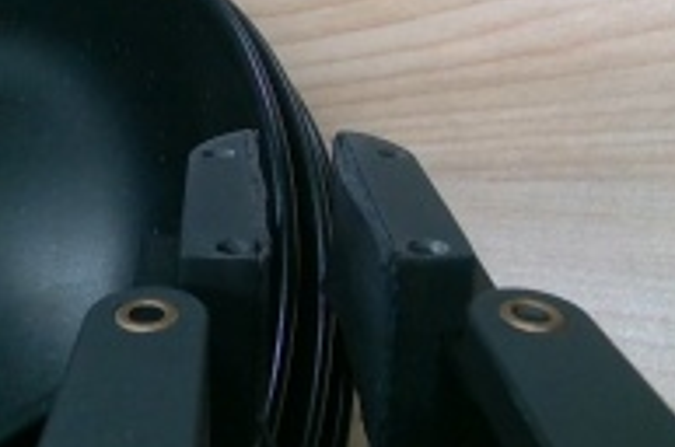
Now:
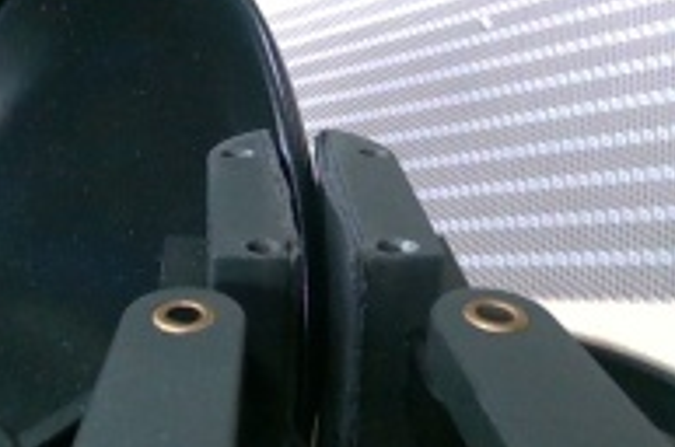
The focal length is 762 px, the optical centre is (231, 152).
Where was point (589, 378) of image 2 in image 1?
on the gripper
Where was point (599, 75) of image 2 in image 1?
out of view
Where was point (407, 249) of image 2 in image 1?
on the gripper
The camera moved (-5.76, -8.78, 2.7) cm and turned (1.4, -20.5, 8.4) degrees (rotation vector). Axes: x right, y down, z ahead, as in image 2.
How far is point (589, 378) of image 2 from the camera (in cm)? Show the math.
Match in image 1: it moves with the camera, so can't triangulate
Depth ≈ 6.1 cm
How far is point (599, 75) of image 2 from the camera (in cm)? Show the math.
Match in image 1: out of view, so can't triangulate
Depth ≈ 24.1 cm
